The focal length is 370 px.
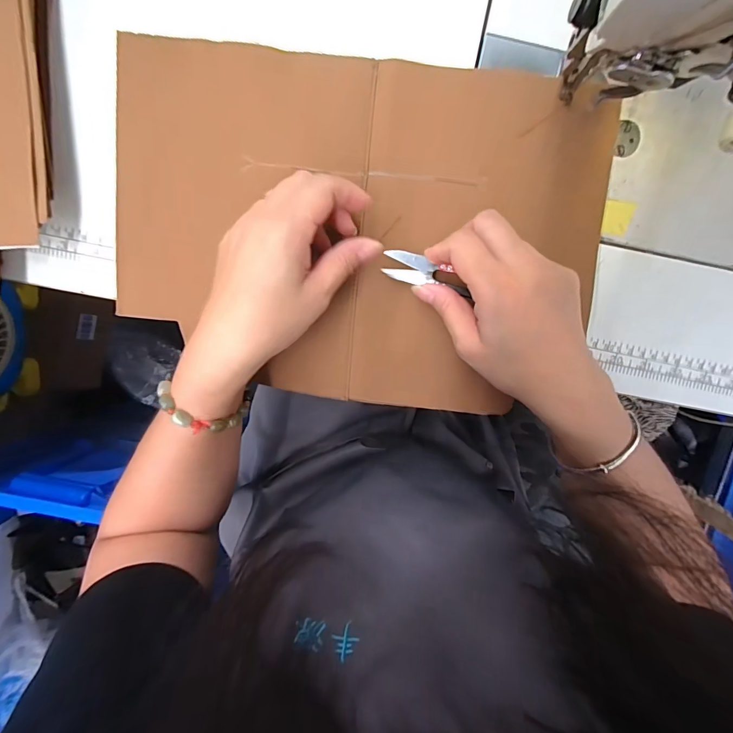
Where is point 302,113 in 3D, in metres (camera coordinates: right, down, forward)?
(-0.046, -0.183, 0.269)

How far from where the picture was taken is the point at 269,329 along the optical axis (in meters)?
0.230

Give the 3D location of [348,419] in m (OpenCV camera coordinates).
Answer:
(-0.019, 0.056, 0.393)

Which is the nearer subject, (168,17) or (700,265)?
(168,17)

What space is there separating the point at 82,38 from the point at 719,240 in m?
0.483

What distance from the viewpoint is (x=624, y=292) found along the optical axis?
11.45 inches

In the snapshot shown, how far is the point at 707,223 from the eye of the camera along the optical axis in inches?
11.19

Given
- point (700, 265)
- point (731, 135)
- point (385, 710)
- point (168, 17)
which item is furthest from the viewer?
point (700, 265)

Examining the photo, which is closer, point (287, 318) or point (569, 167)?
point (287, 318)

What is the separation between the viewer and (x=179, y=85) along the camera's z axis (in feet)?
0.862

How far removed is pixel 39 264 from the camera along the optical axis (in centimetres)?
28.0

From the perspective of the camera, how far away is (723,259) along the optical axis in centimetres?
28.8

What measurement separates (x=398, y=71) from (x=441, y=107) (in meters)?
0.039

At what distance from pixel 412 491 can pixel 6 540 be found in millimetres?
718

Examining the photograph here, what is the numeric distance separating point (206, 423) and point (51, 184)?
0.206 m

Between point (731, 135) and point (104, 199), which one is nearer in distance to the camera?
point (731, 135)

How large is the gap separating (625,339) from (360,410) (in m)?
0.242

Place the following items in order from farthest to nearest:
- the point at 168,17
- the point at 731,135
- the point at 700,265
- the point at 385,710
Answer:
the point at 700,265, the point at 168,17, the point at 385,710, the point at 731,135

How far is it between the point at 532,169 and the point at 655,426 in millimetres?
718

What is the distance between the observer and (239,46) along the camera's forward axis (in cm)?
26.0

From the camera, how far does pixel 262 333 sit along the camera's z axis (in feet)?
0.754

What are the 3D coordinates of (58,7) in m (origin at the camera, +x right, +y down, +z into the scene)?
(-0.207, -0.242, 0.250)

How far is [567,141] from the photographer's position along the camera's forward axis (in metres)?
0.272
